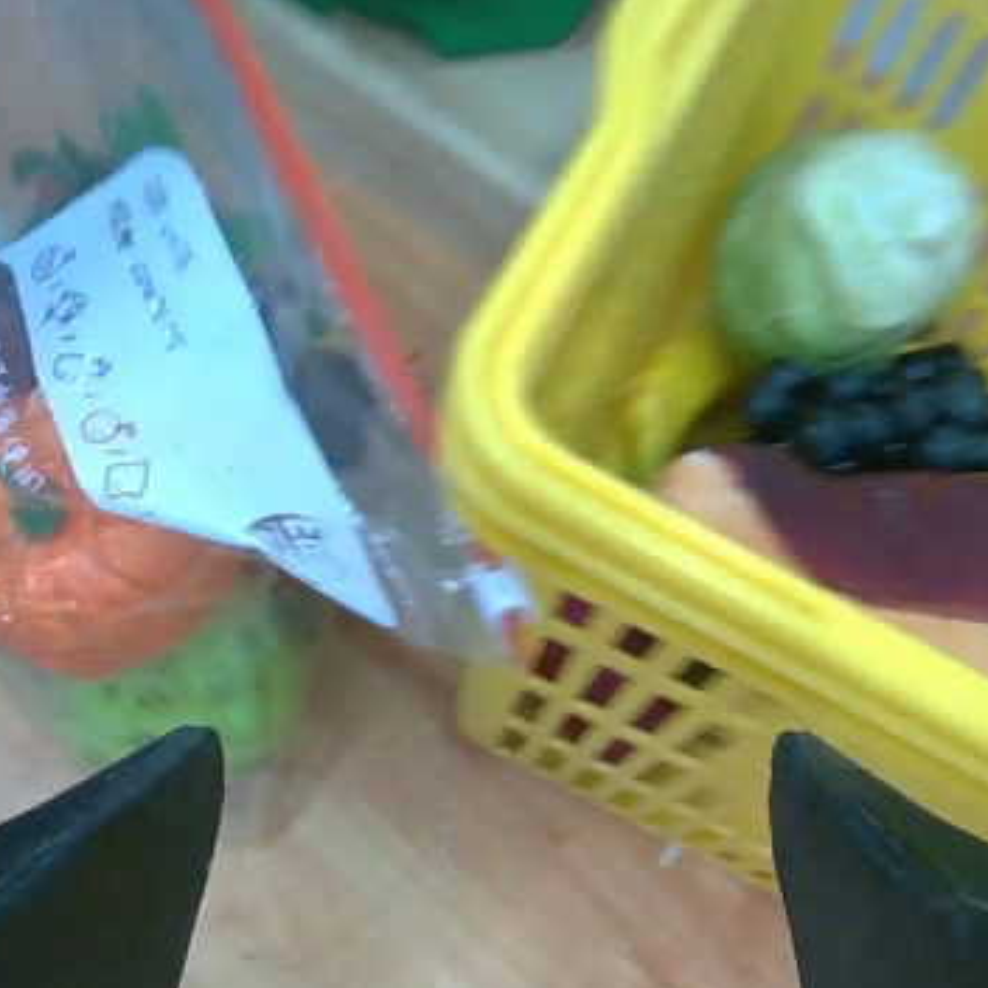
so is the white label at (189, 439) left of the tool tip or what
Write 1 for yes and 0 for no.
1
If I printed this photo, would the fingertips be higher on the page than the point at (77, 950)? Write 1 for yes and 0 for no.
1
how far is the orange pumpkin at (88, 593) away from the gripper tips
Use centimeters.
Roughly 16.3 centimeters
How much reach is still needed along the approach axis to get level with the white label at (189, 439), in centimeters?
Roughly 11.0 centimeters
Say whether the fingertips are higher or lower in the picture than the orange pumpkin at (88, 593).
Lower
